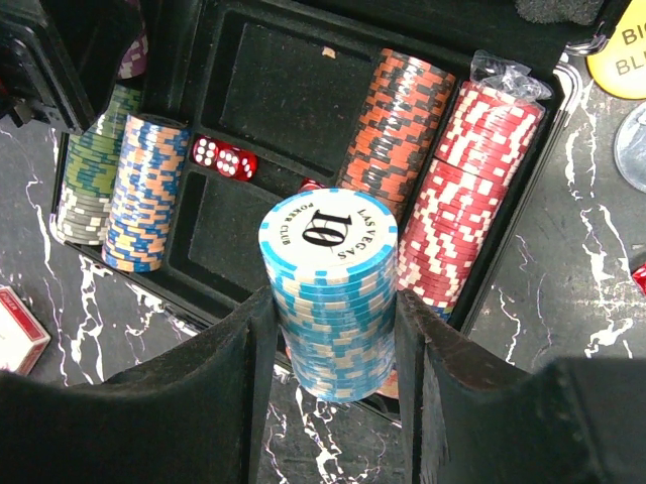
Taking the spot at <215, 431> as the reference, the spot at <25, 85> is farther away by 10.1 centimeters.
Taking the spot at <596, 198> as the reference, the spot at <227, 24> is farther away by 5.3 centimeters.
Taking the spot at <314, 352> as the reference, the spot at <404, 255> is farther away by 8.3 centimeters.
